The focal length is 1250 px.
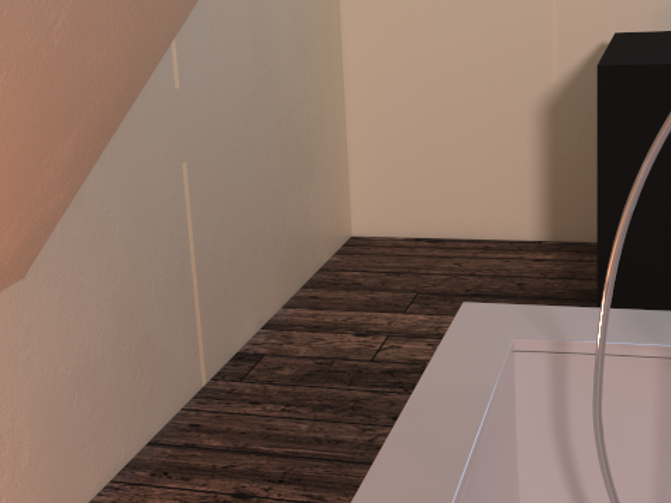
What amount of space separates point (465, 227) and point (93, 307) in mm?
2226

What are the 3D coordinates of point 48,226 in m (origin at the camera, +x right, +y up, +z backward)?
(-0.52, 0.05, -2.23)

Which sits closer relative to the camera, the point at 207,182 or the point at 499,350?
the point at 499,350

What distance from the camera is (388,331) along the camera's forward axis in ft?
12.0

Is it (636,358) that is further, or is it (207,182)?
(207,182)

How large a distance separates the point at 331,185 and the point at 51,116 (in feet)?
8.77

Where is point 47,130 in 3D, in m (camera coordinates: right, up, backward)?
(-0.43, 0.18, -1.84)

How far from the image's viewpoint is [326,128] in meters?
4.36

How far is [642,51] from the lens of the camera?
11.4 ft

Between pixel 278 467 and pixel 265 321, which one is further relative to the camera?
pixel 265 321

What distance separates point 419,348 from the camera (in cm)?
352

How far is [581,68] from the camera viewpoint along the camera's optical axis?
14.2 feet

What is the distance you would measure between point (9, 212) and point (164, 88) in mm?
1067

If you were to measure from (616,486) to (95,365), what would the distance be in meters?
1.37

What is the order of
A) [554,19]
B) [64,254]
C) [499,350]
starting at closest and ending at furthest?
[499,350] < [64,254] < [554,19]

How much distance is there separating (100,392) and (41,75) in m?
1.17

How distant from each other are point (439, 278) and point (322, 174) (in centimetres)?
55

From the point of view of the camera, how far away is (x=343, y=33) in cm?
451

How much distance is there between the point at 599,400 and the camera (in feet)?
4.73

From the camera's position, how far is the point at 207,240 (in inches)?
129

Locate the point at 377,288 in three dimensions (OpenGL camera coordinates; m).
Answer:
(0.13, -0.12, -4.09)

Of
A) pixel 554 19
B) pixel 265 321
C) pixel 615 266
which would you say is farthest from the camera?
pixel 554 19

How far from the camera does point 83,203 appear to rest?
2570 millimetres
